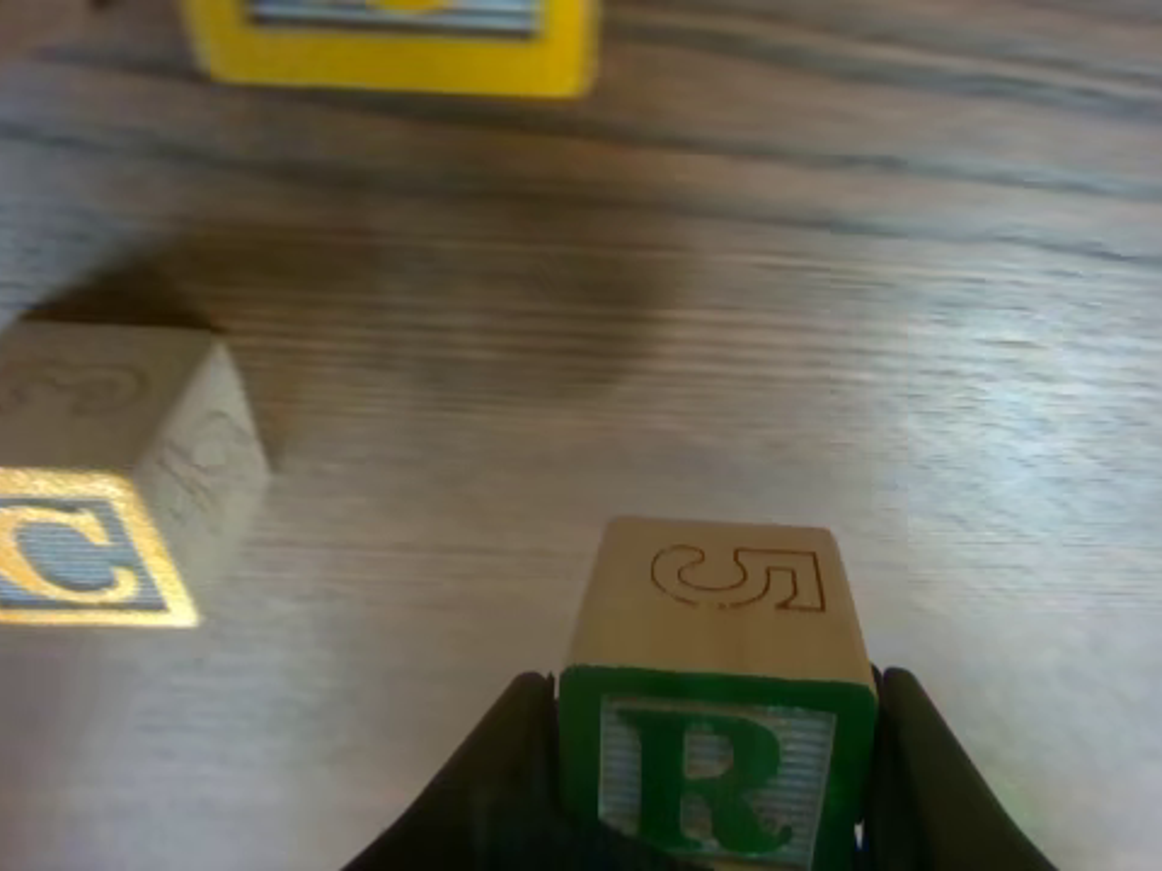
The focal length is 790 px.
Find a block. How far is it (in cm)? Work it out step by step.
Position in the image: (715, 705)
Opposite edges: (560, 685), (874, 702)
Apparent span = sqrt((874 - 560)^2 + (702 - 685)^2) = 314 px
Physical span: about 3.1 cm
Distance = focal length * physical span / apparent span = 790 * 3.1 / 314 = 7.8 cm
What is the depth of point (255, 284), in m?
0.107
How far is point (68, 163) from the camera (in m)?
0.095
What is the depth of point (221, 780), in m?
0.199
